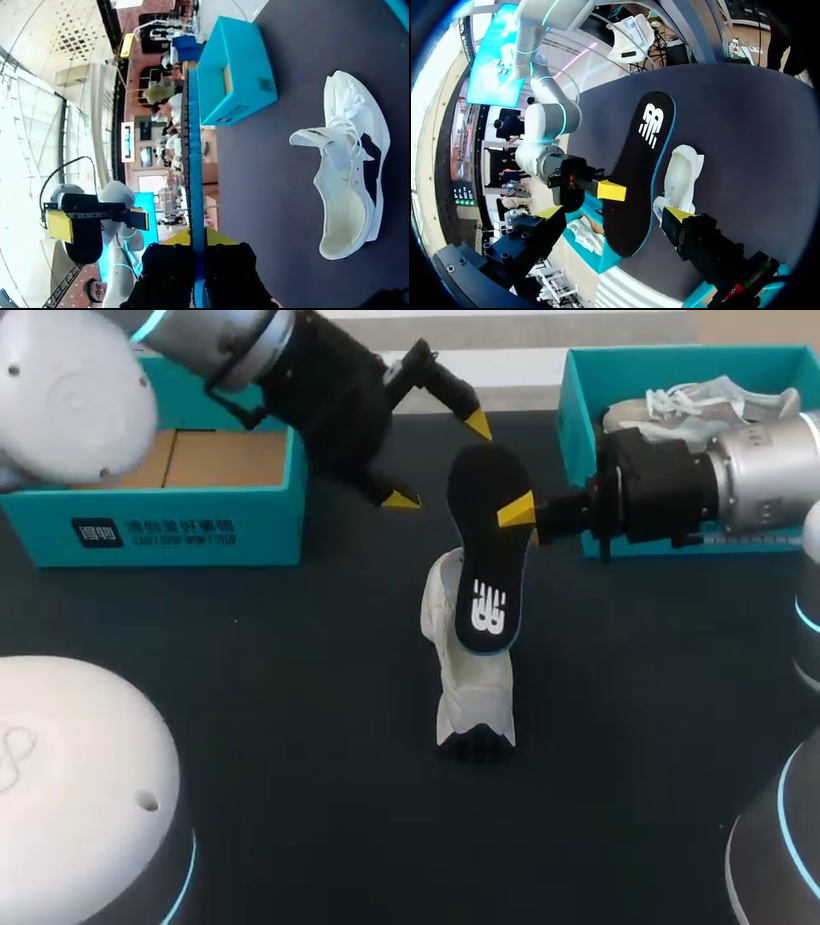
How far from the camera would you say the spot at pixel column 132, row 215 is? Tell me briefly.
19.0cm.

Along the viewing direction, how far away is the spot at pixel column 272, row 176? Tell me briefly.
About 47.4cm.

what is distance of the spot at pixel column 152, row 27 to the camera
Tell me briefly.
About 397.3cm from the camera.

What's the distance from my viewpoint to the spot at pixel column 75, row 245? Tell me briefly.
15.7cm or so.

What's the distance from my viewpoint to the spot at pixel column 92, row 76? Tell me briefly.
457.1cm, roughly.

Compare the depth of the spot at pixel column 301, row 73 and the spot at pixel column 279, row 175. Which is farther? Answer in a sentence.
That would be the spot at pixel column 279, row 175.

